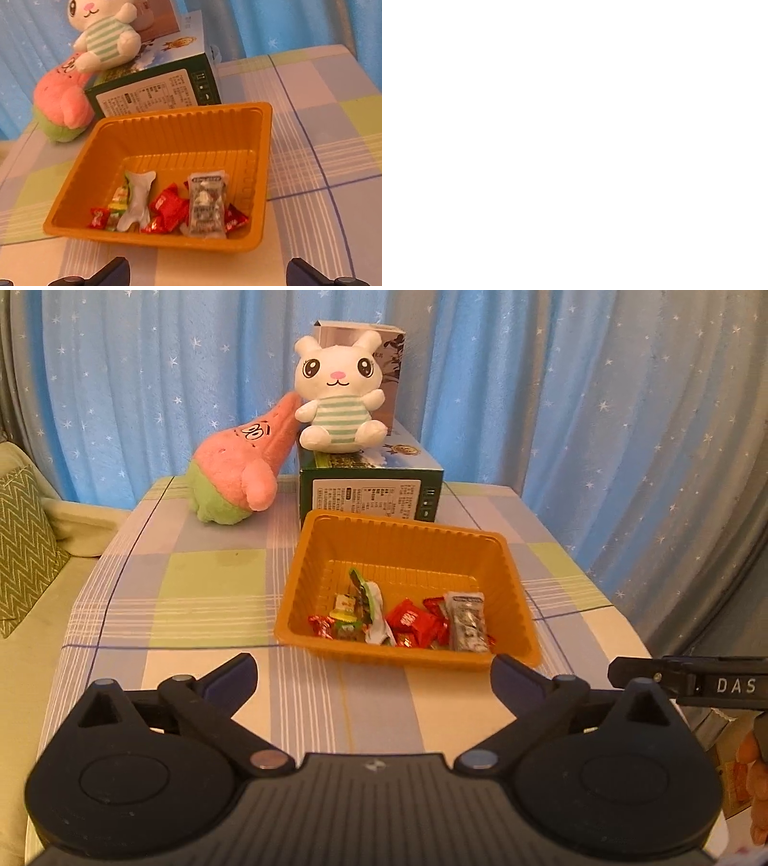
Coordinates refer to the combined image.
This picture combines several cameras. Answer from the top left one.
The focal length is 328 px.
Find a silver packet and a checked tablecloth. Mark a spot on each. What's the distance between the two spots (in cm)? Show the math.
Silver packet: at (207, 208), depth ≈ 36.1 cm
Checked tablecloth: at (362, 189), depth ≈ 37.2 cm
Difference across the image ≈ 19.2 cm
Depth difference = 37.2 - 36.1 = 1.1 cm
Straight-line distance = √(difference across the image² + depth difference²) = √(19.2² + 1.1²) = 19.2 cm
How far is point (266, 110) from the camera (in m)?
0.41
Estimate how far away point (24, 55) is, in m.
0.92
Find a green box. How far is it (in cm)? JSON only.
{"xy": [162, 89], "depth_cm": 48.4}
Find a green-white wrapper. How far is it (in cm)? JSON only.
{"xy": [137, 204], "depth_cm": 41.8}
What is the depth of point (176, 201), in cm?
39.8
